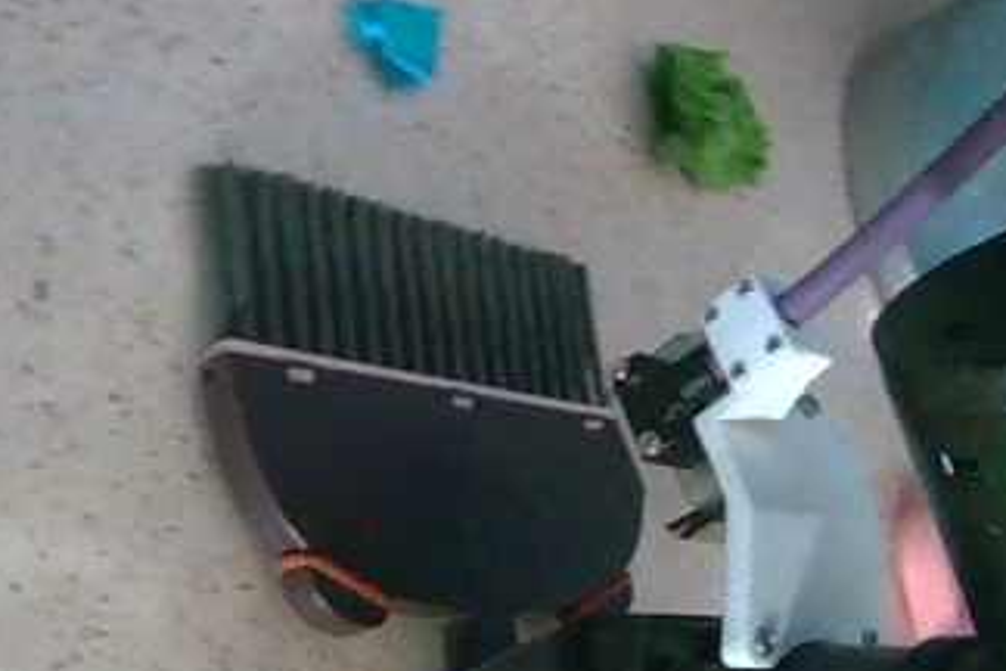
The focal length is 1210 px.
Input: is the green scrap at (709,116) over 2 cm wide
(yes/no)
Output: Yes
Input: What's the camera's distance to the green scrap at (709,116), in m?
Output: 0.433 m
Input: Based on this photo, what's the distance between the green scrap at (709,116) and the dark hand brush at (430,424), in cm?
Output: 19.2 cm
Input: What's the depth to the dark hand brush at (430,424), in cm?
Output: 32.0 cm
